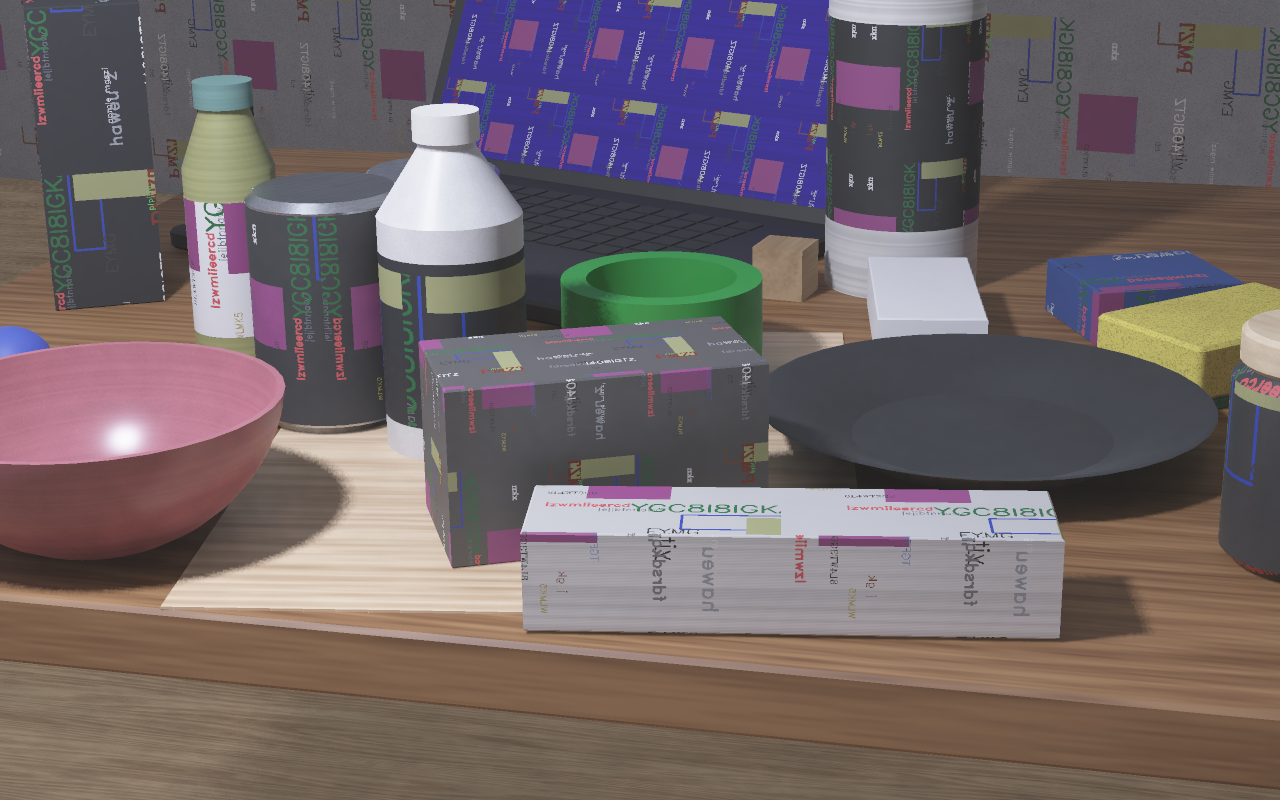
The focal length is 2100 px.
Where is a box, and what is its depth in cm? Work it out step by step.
Pixel: (583, 420)
Endpoints: (424, 455), (768, 427)
Apparent size = sqrt((768 - 424)**2 + (455 - 427)**2) = 345 px
True size ~ 14.1 cm
Depth = focal length * true size / apparent size = 2100 * 14.1 / 345 = 85.8 cm
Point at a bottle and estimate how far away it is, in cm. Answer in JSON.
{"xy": [218, 208], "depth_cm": 106.2}
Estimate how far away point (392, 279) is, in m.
0.929
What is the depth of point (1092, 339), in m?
1.104
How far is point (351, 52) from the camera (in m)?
4.386
